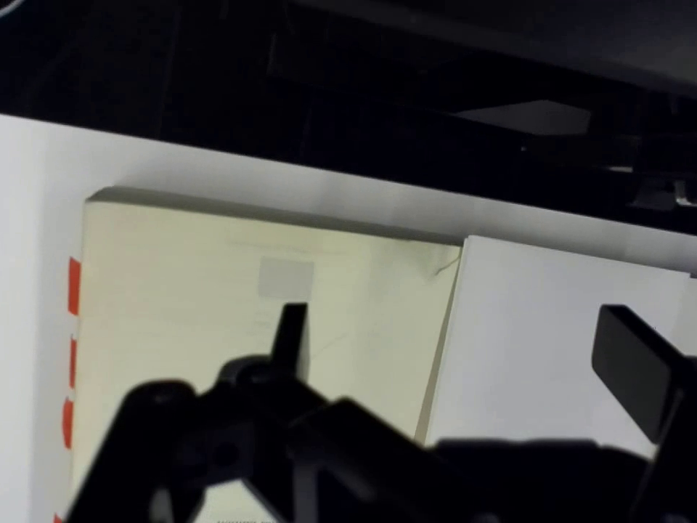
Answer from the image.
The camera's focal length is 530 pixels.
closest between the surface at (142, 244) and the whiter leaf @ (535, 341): surface at (142, 244)
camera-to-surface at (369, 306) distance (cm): 26
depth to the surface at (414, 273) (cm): 27
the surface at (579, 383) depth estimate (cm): 34
